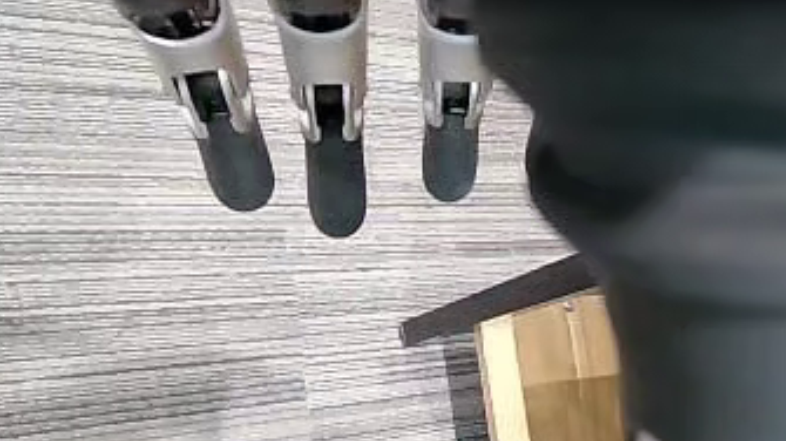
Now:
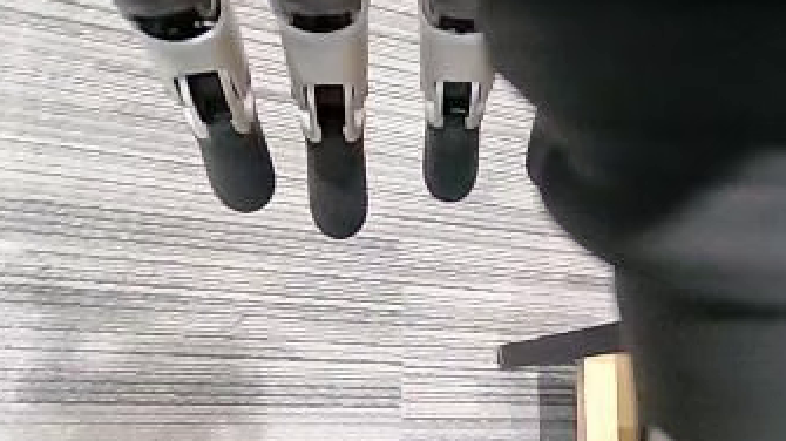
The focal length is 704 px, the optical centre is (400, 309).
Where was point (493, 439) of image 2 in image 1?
[406, 418]
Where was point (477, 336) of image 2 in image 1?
[377, 316]
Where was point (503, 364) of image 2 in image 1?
[406, 341]
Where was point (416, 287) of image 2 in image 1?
[308, 274]
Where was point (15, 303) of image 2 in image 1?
out of view
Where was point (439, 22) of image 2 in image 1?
on the gripper
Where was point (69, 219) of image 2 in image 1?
out of view
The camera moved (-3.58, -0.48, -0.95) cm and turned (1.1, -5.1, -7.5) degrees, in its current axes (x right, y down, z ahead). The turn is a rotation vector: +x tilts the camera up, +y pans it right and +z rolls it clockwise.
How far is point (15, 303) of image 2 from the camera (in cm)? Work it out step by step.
Same point in image 1: out of view, so can't triangulate
Depth by eye ≈ 48.4 cm
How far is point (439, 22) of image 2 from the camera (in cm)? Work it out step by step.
Same point in image 1: it moves with the camera, so can't triangulate
Depth by eye ≈ 14.1 cm
